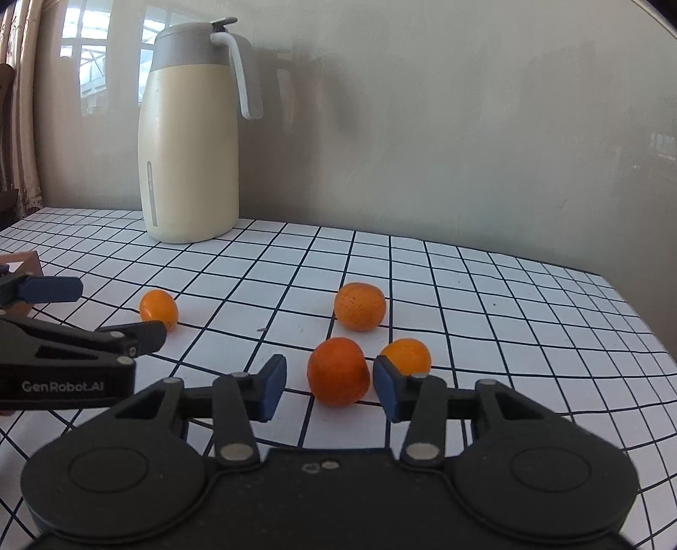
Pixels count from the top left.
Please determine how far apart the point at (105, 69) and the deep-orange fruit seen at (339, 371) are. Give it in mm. About 658 mm
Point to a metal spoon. Not in view
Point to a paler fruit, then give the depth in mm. (405, 356), 179 mm
